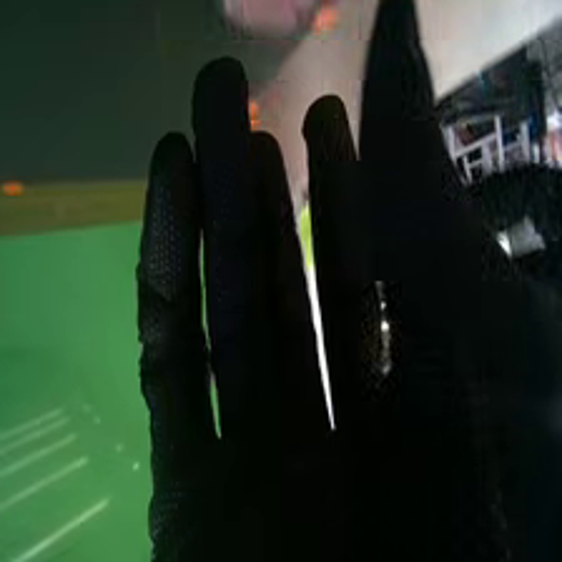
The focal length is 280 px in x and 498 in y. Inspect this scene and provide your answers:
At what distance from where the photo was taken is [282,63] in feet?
0.687

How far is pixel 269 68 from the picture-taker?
20.8cm
